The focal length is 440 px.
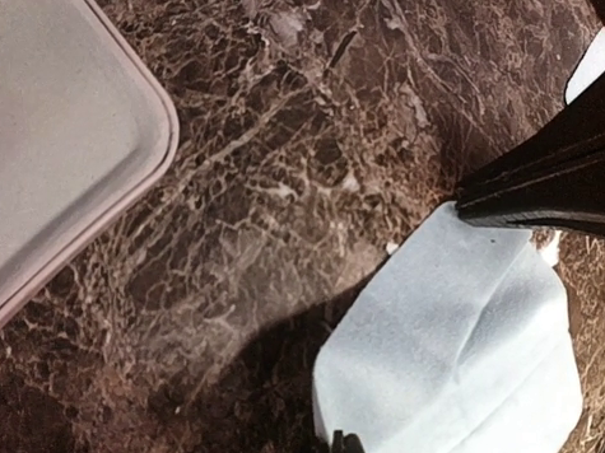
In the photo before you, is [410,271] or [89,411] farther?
[410,271]

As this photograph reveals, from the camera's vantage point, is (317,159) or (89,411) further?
(317,159)

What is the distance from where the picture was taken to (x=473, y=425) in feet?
0.447

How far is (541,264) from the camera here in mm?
154

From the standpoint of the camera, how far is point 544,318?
147 mm

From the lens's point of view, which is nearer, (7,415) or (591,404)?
(7,415)

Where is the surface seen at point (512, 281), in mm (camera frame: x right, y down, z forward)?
(76, 20, 145)

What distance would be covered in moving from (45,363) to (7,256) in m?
0.028

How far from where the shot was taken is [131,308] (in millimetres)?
102

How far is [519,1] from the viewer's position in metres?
0.167

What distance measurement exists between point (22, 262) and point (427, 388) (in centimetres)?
11.8

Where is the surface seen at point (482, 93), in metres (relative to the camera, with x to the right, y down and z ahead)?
(0.068, -0.050, 0.151)

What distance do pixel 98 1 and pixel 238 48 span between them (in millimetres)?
43

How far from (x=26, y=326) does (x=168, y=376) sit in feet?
0.127

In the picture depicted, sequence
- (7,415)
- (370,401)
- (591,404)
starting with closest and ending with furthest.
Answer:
(7,415) → (370,401) → (591,404)

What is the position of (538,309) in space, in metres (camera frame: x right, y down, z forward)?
(0.088, 0.032, 0.145)

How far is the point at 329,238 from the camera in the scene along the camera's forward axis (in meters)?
0.123

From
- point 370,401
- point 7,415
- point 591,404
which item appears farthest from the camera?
point 591,404

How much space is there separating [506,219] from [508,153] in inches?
0.84

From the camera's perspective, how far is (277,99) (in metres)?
0.120

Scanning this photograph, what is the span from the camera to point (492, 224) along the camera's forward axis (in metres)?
0.133

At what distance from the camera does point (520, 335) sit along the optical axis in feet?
0.463
